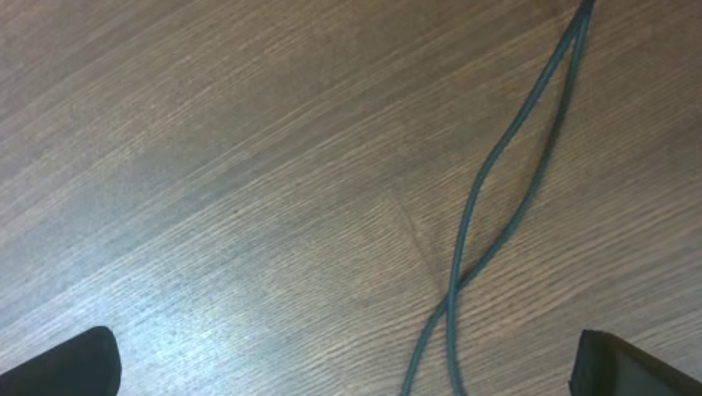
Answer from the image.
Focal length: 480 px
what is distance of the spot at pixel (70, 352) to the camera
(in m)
Roughly 0.08m
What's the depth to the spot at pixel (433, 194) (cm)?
Roughly 28cm
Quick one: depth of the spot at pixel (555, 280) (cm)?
Roughly 26cm
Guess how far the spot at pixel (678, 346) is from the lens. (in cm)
Roughly 25cm
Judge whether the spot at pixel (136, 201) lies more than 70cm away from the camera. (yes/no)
No
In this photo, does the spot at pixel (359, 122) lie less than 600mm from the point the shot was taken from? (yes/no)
Yes
